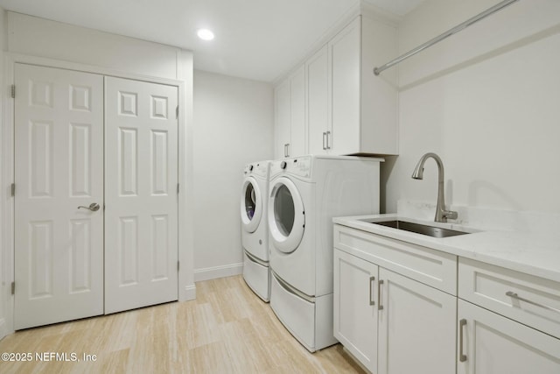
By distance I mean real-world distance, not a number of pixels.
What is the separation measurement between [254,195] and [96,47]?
6.05 ft

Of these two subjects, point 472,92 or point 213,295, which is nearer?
point 472,92

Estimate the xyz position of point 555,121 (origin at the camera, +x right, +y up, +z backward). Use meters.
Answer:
(1.29, 0.31, -1.13)

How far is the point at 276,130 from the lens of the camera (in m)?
3.07

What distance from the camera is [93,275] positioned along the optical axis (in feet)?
6.51

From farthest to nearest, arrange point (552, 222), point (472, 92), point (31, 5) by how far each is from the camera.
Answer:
1. point (31, 5)
2. point (472, 92)
3. point (552, 222)

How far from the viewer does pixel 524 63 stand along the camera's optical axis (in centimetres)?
122

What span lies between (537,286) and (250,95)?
2.90m

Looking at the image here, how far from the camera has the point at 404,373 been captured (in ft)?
3.67

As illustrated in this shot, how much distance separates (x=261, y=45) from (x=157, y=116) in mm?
1155

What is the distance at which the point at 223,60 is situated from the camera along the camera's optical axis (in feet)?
8.29

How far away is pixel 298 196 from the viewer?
1.68 m

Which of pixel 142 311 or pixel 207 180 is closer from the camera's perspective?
pixel 142 311

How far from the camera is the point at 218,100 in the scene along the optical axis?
2805 mm

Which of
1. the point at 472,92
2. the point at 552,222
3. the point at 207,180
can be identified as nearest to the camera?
the point at 552,222

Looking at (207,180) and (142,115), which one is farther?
(207,180)

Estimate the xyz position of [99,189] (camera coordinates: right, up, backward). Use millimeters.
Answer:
(-1496, -22, -1996)

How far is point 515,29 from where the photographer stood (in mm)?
1248

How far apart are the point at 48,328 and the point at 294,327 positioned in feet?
6.18

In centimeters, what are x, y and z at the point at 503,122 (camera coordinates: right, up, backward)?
(121, 35, -130)

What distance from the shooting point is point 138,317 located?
2.00 m

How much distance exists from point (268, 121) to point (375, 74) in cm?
156

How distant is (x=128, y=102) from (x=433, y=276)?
248cm
